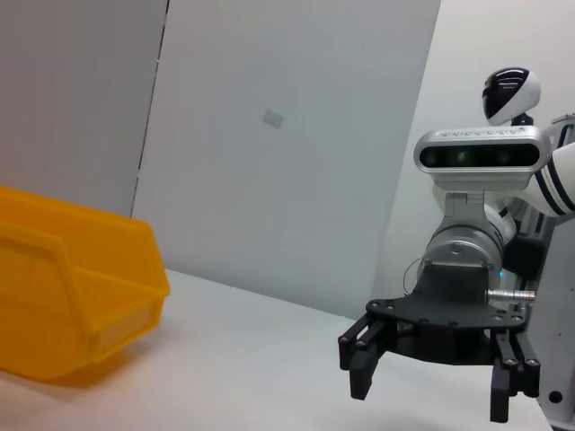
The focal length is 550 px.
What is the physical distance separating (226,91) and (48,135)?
28.7cm

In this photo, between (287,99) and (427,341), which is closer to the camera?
(427,341)

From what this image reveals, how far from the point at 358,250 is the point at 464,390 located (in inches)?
10.73

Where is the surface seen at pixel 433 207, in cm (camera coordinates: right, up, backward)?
(68.0, 4.6, -246.0)

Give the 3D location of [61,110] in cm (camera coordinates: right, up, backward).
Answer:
(-26.3, 12.8, -66.1)

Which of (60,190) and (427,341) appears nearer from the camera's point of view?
(427,341)

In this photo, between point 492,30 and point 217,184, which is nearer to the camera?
point 217,184

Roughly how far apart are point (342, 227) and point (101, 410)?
0.48m

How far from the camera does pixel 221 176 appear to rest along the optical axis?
0.85 m

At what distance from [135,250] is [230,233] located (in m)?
0.33

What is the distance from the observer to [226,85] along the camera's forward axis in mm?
839

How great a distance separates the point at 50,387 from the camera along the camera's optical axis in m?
0.43

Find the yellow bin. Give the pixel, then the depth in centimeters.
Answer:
(82, 297), 40.2 centimeters

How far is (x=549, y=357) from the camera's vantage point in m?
1.85

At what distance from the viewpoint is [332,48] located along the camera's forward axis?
0.80 m

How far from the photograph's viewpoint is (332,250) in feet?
2.70

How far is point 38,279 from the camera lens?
40.9 centimetres

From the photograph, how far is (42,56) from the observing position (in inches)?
23.93
